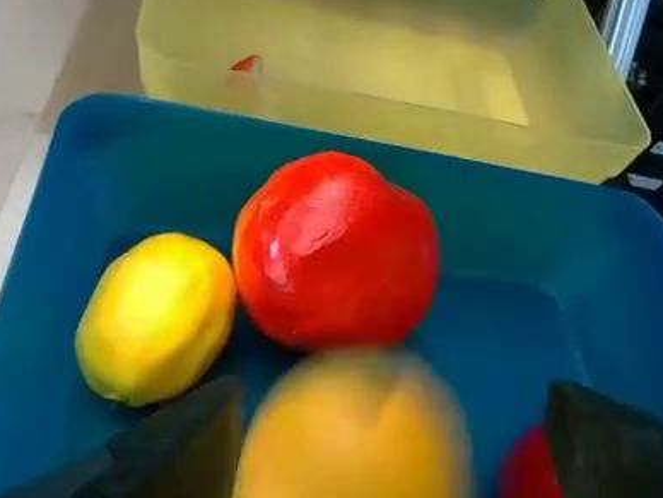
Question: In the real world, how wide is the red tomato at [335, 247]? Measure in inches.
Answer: 3.1

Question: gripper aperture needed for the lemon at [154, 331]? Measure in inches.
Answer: 1.8

